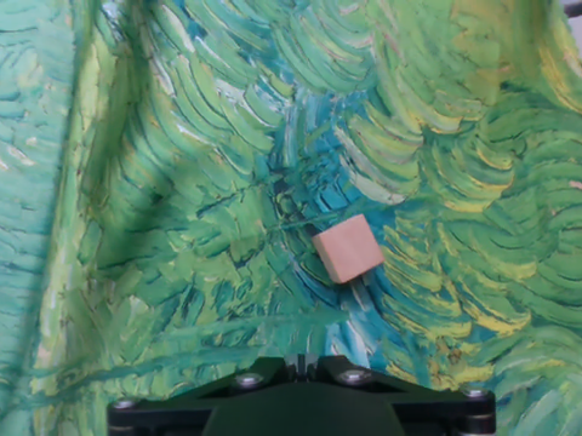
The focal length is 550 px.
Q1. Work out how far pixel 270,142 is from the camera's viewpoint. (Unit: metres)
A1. 0.340 meters

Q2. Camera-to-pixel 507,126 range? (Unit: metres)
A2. 0.353 meters

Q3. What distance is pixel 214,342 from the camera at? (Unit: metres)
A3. 0.328 meters

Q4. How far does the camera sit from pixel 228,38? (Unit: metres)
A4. 0.341 meters

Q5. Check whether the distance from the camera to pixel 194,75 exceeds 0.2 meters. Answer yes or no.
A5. Yes

